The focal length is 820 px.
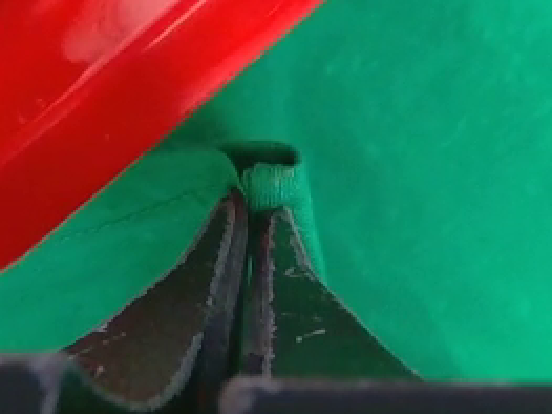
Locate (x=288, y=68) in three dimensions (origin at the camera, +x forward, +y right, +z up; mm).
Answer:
(201, 3, 34)

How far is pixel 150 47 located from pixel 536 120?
0.158m

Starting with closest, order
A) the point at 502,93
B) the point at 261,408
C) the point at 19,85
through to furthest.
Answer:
the point at 261,408 → the point at 19,85 → the point at 502,93

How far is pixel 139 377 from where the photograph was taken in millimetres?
76

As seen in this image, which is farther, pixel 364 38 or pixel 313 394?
pixel 364 38

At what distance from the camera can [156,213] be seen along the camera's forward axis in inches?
7.86

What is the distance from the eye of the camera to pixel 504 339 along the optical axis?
0.873ft

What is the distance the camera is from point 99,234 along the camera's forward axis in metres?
0.198

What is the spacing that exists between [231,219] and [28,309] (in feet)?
0.288

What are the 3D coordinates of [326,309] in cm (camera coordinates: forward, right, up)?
(9.7, 0.6, -1.2)

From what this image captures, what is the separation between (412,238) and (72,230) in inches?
3.79

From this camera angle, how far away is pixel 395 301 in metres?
0.242

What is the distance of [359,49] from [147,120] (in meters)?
0.106

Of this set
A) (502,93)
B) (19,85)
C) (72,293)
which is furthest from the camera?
(502,93)

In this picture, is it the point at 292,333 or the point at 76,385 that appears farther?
the point at 292,333

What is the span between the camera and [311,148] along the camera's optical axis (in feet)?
0.696

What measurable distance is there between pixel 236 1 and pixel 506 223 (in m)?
0.161

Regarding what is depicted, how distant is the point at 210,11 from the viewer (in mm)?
109

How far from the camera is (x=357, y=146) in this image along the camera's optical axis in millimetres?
218

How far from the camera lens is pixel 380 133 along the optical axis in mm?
219

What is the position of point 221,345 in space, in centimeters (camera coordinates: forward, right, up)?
(9.0, -0.6, -1.5)

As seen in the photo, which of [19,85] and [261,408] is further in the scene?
[19,85]
